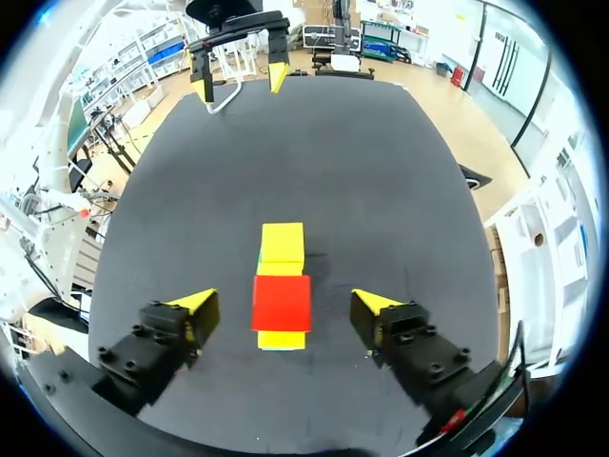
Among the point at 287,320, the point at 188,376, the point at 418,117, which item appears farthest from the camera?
the point at 418,117

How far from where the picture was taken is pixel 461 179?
26.3 cm

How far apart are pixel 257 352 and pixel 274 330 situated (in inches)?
4.92

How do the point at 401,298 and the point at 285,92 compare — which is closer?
the point at 401,298

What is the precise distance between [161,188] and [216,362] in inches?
11.38

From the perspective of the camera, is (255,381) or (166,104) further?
(166,104)

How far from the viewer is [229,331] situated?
19.2 centimetres

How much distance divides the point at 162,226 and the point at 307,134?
28.2 centimetres

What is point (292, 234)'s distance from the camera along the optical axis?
0.144 m

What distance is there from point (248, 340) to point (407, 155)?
0.360m

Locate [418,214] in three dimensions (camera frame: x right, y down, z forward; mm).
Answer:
(174, -10, 239)

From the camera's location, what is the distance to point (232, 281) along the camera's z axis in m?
0.219

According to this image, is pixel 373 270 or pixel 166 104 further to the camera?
pixel 166 104

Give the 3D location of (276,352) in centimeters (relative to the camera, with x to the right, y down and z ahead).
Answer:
(-1.6, 13.7, 17.9)

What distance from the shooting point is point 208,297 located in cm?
9.0

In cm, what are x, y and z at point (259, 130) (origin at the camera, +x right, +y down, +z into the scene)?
(-6.0, -16.8, 34.1)

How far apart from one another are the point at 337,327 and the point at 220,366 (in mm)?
138

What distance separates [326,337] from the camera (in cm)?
18.3

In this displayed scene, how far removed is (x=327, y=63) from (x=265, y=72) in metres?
0.892

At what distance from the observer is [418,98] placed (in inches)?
71.27

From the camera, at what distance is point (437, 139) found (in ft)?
1.030

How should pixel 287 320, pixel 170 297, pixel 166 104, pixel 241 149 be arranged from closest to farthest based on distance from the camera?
pixel 287 320, pixel 170 297, pixel 241 149, pixel 166 104

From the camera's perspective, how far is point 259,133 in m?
0.337
